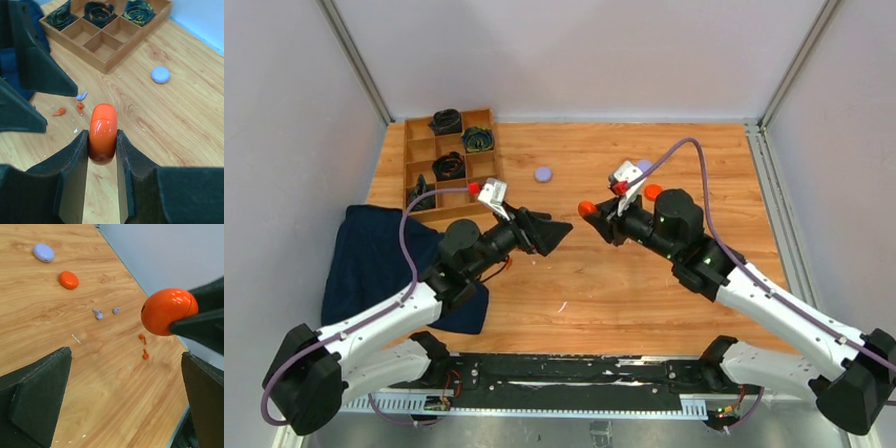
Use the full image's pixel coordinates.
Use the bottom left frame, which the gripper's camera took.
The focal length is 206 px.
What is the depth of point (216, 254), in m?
0.668
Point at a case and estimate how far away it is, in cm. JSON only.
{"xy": [167, 311], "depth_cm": 16.3}
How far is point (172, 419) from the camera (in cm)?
49.0
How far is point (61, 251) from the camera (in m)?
0.561
